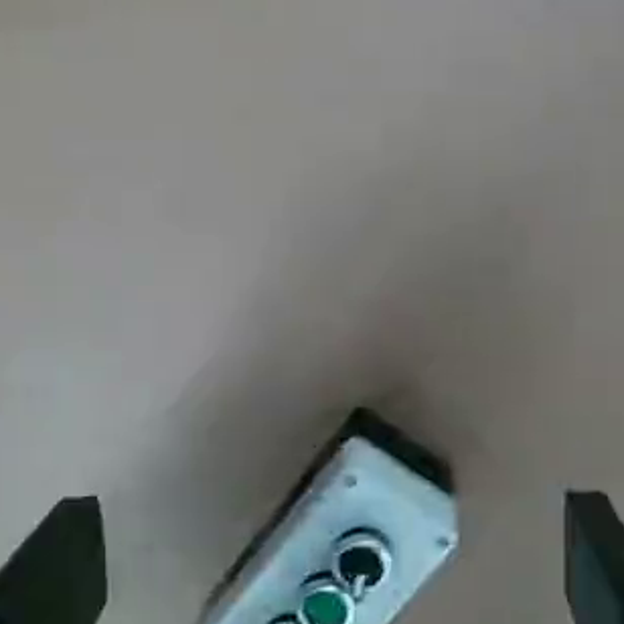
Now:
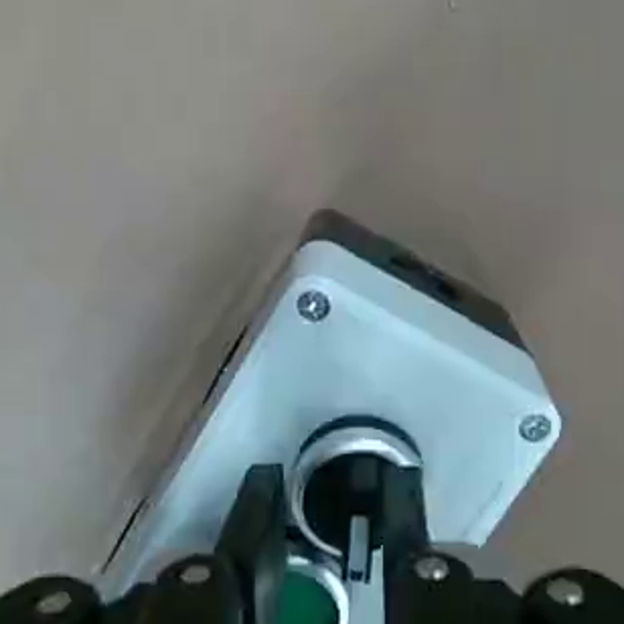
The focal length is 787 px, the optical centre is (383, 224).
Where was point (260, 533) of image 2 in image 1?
on the gripper
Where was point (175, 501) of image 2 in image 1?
[280, 555]
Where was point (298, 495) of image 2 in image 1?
[335, 560]
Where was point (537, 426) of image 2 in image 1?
[444, 540]
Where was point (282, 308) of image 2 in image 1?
[335, 479]
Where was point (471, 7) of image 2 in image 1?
[442, 317]
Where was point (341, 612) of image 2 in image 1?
[349, 613]
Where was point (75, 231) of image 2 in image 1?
[233, 404]
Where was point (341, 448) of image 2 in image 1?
[355, 543]
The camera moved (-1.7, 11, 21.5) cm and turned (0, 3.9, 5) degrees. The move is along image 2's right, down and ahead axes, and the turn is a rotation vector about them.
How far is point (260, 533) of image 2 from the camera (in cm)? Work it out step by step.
Same point in image 1: it moves with the camera, so can't triangulate
Depth ≈ 12.2 cm
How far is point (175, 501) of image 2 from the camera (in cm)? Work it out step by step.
Same point in image 1: (280, 555)
Lens distortion: small
Without the rotation = (280, 555) rotated by (0, -3.9, -5) degrees = (255, 568)
Shift in x = 255 - 175 = 80 px
Pixels from centre = 255 - 383 = -128 px
Depth = (focal length · move right - pixels from centre · move ahead) / shift = (787 · (-1.7) - (-128) · 21.5) / 80 = (-1337.9 - (-2752)) / 80 = 1414.1 / 80 = 17.7 cm
